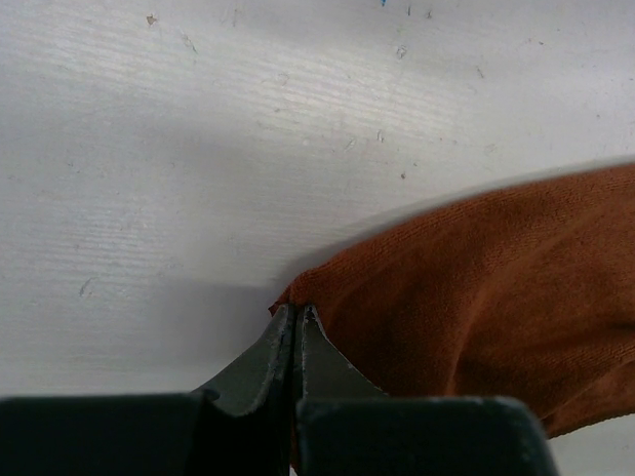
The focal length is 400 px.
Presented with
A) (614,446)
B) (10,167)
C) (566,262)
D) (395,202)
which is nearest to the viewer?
(10,167)

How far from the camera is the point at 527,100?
16.3 cm

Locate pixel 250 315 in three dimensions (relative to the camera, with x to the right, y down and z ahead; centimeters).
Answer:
(-2.6, 3.1, 15.8)

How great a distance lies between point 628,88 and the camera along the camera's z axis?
17.3 cm

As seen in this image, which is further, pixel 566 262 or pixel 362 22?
pixel 566 262

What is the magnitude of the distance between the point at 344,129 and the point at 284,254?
52mm

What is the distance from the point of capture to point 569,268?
0.185 meters

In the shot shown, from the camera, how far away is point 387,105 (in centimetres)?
14.9

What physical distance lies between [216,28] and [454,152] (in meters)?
0.099

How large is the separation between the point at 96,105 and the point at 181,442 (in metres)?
0.127

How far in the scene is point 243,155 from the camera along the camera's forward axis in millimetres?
142

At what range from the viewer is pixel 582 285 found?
0.618ft

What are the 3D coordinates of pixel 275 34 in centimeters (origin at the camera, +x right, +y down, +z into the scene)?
(-1.4, -6.8, 13.4)

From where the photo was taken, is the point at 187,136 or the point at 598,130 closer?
the point at 187,136

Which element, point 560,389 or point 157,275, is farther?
point 560,389

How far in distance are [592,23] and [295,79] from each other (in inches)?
4.91

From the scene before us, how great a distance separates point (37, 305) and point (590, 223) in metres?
0.229

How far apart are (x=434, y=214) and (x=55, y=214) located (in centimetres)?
13.7

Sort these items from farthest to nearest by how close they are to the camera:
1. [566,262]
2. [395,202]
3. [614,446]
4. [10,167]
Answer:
[614,446]
[566,262]
[395,202]
[10,167]

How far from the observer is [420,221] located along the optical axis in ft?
0.524

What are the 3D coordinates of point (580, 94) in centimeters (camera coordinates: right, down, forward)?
(11.2, -6.1, 16.8)

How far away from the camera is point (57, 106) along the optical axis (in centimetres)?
12.4

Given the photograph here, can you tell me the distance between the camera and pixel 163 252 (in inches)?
5.66
